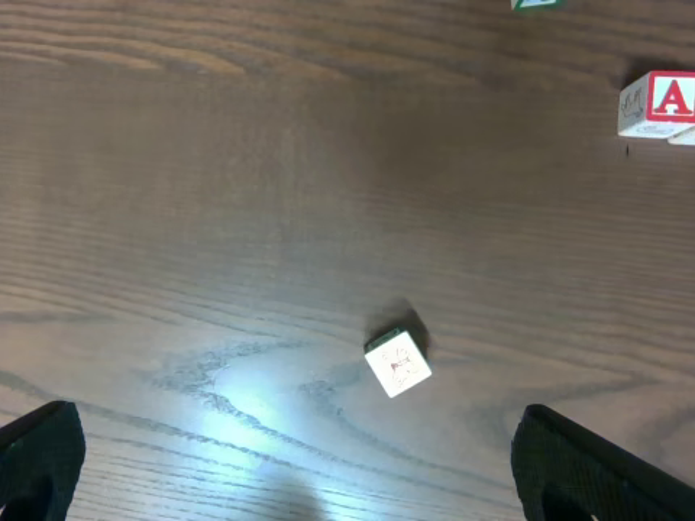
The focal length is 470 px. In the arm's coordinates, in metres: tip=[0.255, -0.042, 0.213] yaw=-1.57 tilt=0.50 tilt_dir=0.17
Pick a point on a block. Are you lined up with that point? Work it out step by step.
Block: at (660, 100)
Going straight down, the gripper lands at: (323, 323)
Error right in the image ≈ 0.196 m
Error up in the image ≈ 0.136 m
Image right, in the arm's axes = (cos(yaw), sin(yaw)) = (cos(-1.57), sin(-1.57)) = (0.001, -1.000)
Image up, in the arm's axes = (-sin(yaw), cos(yaw)) = (1.000, 0.001)
Move = error right × image right + error up × image up = 0.196 × (0.001, -1.000) + 0.136 × (1.000, 0.001) = (0.136, -0.196) m
Goal = tip + move = (0.255, -0.042) + (0.136, -0.196) = (0.391, -0.238) m
Length of the move = √(0.136² + (-0.196)²) = 0.239 m
Lined up (within 0.02 m)? 0.239 ≥ 0.02, so no
